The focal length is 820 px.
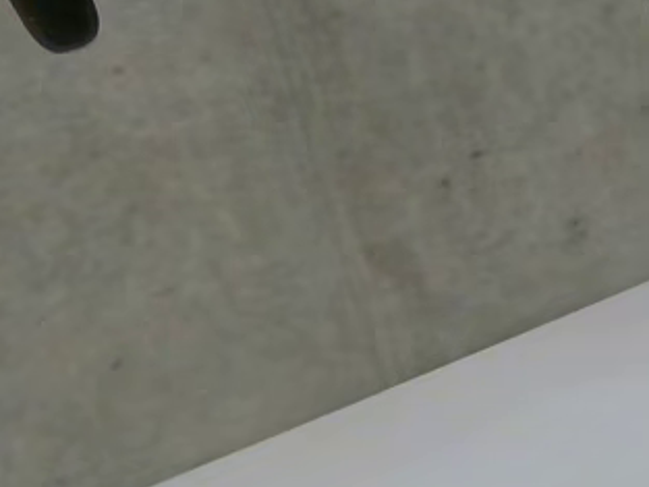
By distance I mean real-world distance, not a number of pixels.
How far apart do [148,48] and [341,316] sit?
26.7cm

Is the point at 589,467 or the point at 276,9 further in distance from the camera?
the point at 276,9

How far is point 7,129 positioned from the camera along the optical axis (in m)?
0.624

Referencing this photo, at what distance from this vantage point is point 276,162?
675 mm

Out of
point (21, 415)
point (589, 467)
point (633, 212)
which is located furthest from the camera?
point (633, 212)

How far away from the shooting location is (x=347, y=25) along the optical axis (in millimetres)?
685

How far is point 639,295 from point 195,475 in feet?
1.376

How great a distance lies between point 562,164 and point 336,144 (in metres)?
0.217

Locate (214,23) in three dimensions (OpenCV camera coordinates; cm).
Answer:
(-8.8, -17.7, 65.9)

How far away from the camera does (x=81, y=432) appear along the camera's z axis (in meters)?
0.644

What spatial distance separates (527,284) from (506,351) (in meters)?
0.074

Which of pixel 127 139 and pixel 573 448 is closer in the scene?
pixel 573 448

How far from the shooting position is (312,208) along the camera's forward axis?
683 millimetres

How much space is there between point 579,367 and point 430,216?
18.4cm

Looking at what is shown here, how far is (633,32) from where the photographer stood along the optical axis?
0.754 metres

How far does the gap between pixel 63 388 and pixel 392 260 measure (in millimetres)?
283

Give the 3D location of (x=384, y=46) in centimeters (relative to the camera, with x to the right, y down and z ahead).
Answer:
(5.2, -16.9, 69.4)

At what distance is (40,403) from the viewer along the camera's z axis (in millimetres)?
637

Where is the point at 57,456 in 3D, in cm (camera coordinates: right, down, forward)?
(-20.4, 16.3, 64.1)

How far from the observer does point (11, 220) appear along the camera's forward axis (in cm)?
62.8

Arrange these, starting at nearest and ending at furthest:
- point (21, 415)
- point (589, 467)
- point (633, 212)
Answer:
point (589, 467)
point (21, 415)
point (633, 212)

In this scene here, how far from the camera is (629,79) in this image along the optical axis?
2.474 feet
